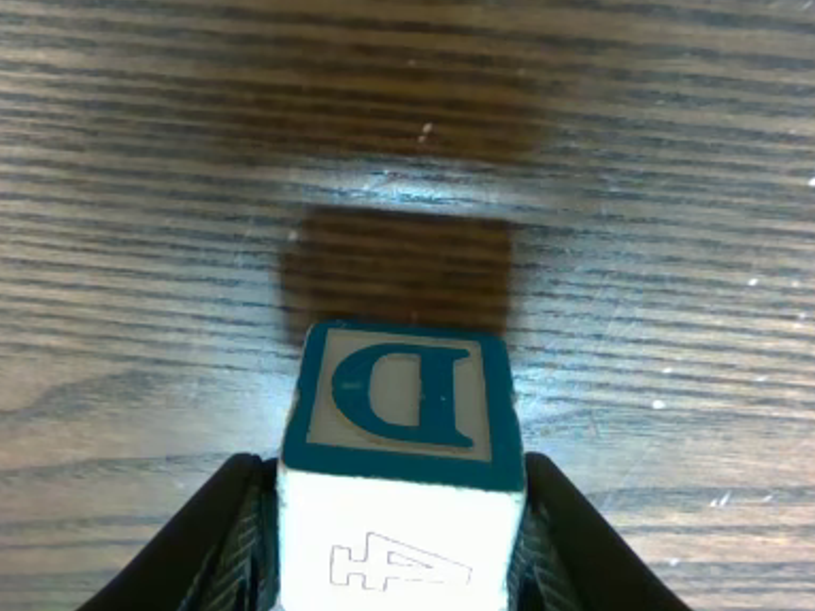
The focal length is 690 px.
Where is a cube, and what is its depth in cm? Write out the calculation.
Pixel: (401, 477)
Edges: (280, 467), (524, 487)
Span in the image = √((524 − 280)² + (487 − 467)²) = 245 px
True span ≈ 2.8 cm
Distance = focal length × true span ÷ span in the image = 690 × 2.8 ÷ 245 = 7.9 cm
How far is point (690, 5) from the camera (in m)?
0.08
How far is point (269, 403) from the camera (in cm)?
11.6
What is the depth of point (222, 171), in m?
0.09
